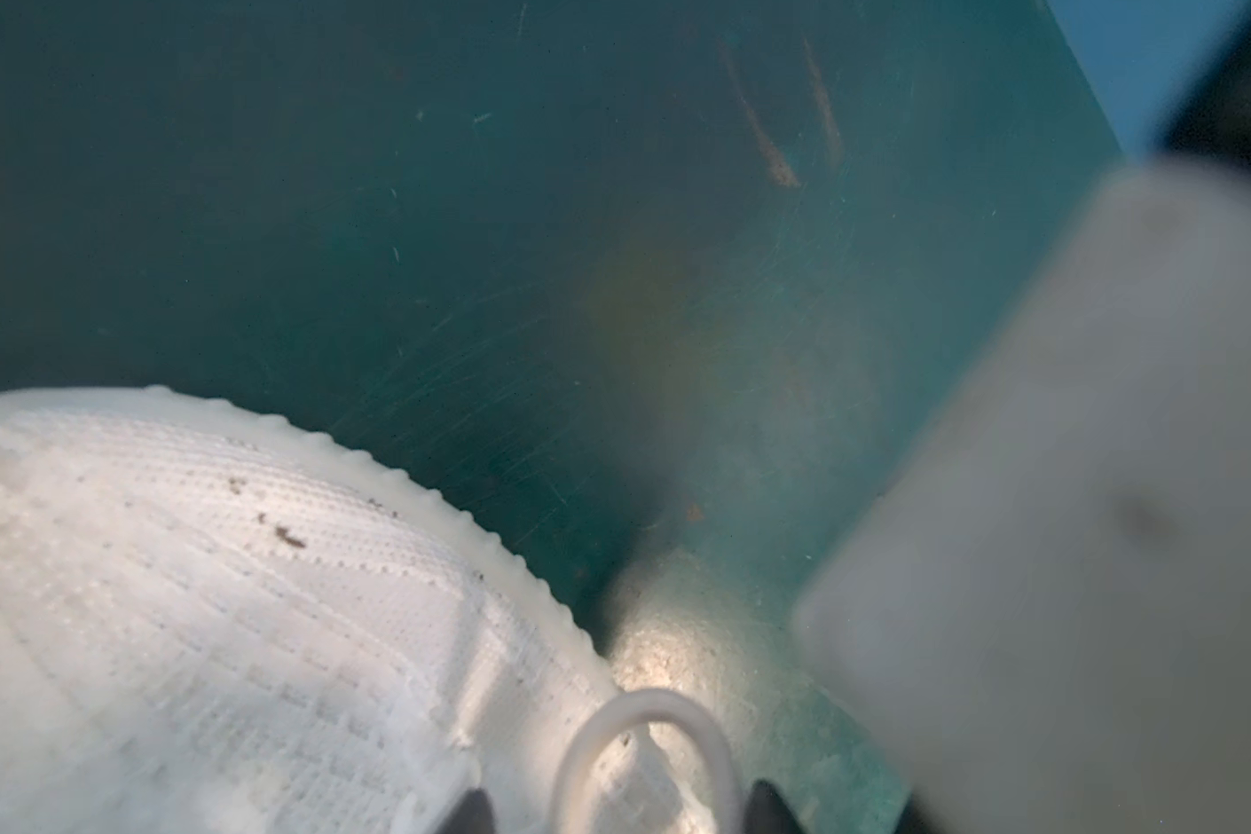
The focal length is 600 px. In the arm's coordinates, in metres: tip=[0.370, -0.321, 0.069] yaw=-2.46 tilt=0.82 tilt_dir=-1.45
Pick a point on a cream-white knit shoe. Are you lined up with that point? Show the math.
Cream-white knit shoe: pixel (171, 660)
Going straight down, the gripper lands at: (541, 762)
Offset right in the image ≈ -0.063 m
Offset up in the image ≈ 0.021 m
Image right, in the arm's axes = (cos(yaw), sin(yaw)) = (cos(-2.46), sin(-2.46)) = (-0.777, -0.630)
Image up, in the arm's axes = (-sin(yaw), cos(yaw)) = (0.630, -0.777)
Move = offset right · image right + offset up · image up = -0.063 · (-0.777, -0.630) + 0.021 · (0.630, -0.777) = (0.062, 0.023) m
Target = tip + move = (0.370, -0.321) + (0.062, 0.023) = (0.432, -0.298) m
Distance to move = √(0.062² + 0.023²) = 0.066 m
Lined up (within 0.02 m)? 0.066 ≥ 0.02, so no
